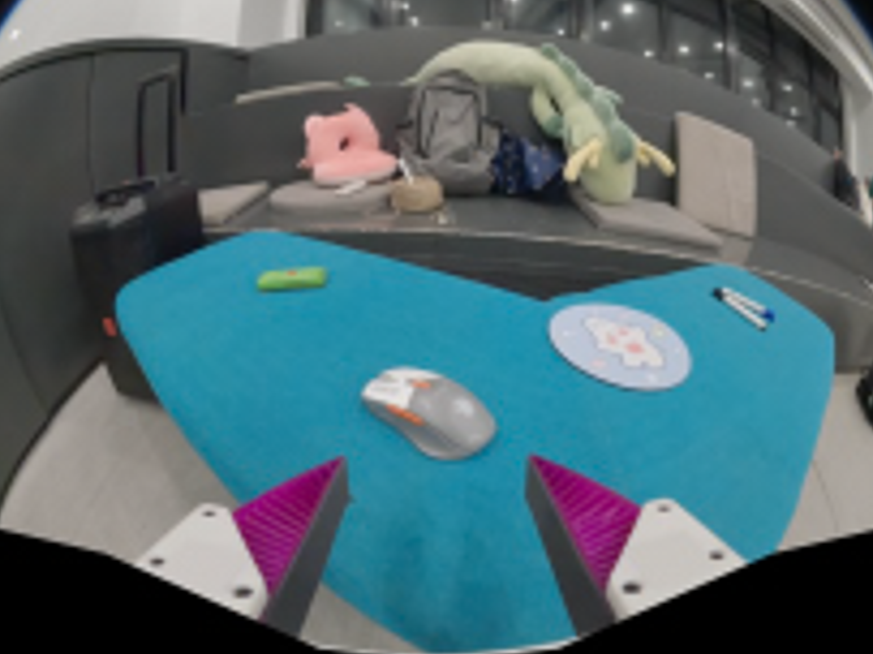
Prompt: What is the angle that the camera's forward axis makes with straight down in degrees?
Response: 59 degrees

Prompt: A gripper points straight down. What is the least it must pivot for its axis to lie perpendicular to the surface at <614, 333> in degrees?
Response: 3 degrees

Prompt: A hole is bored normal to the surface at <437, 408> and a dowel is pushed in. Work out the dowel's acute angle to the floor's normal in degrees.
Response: 15 degrees

